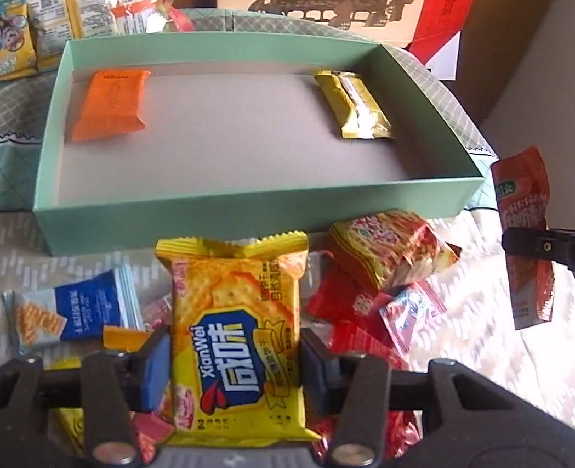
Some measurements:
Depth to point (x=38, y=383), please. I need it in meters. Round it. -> Approximately 0.08 m
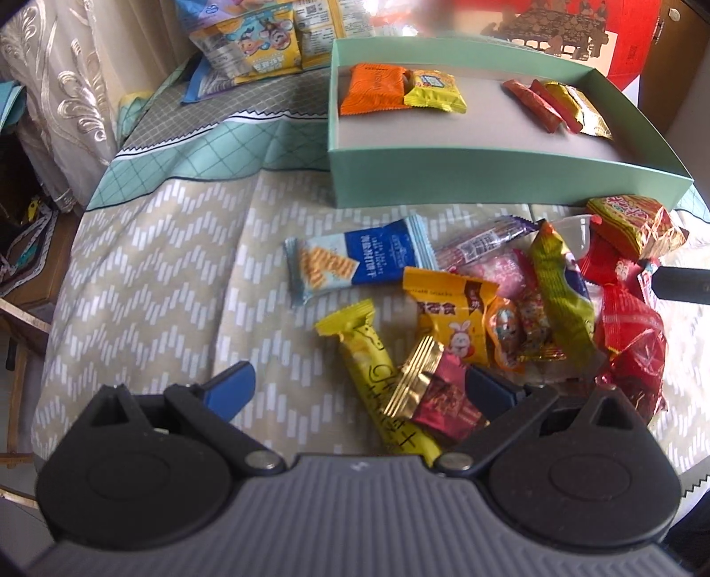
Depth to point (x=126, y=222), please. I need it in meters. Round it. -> Approximately 0.27 m
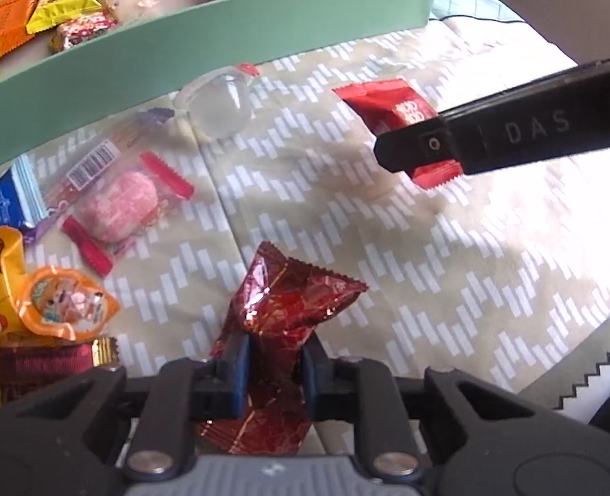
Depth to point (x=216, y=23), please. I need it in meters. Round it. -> Approximately 0.22 m
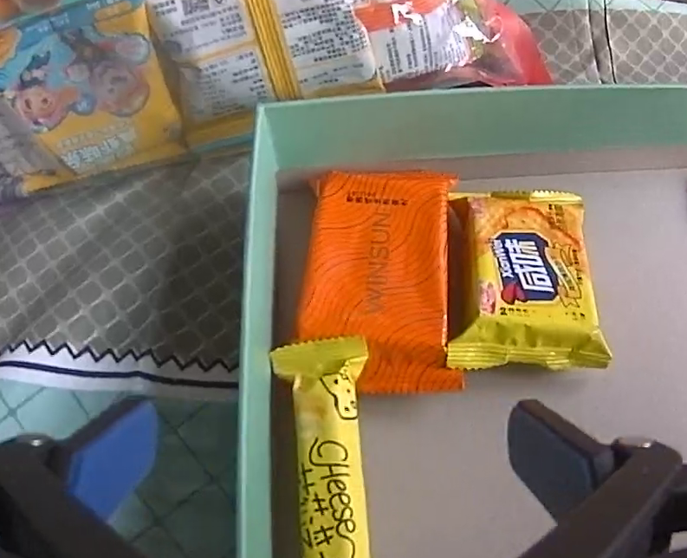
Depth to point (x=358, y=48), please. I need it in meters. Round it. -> Approximately 0.30 m
